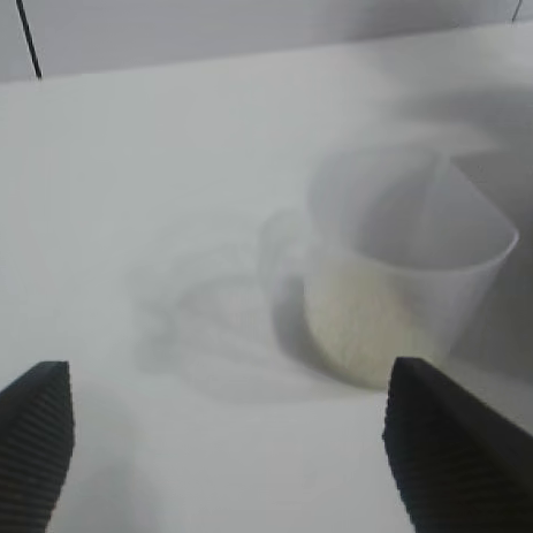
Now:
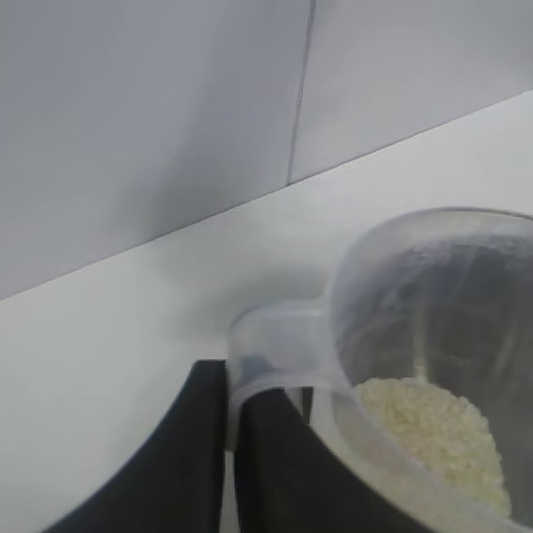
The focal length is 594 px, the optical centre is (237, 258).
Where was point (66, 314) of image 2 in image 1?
[267, 63]
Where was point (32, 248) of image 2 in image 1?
out of view
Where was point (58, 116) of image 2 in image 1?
out of view
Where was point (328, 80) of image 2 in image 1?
out of view
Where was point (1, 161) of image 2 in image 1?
out of view
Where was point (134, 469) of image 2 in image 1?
on the gripper
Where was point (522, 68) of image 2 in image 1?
out of view
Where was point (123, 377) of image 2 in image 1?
[313, 115]
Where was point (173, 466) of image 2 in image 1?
on the gripper
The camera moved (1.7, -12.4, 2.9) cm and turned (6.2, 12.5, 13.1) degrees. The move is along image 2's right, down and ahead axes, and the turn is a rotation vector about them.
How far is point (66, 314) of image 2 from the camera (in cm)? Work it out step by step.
Match in image 1: (267, 63)
Lens distortion: small
With the camera's turn undone = (267, 63) rotated by (-6.2, -12.5, -13.1) degrees = (101, 142)
Disparity in y = 142 - 314 = -172 px
Pixels from centre = 142 - 258 = -116 px
Depth = (focal length · move down - pixels from centre · move ahead) / disparity = (594 · (-12.4) - (-116) · 2.9) / (-172) = (-7365.6 - (-336.4)) / (-172) = -7029.2 / (-172) = 40.9 cm
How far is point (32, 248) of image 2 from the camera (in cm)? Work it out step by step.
Match in image 1: out of view, so can't triangulate
Depth ≈ 39.7 cm
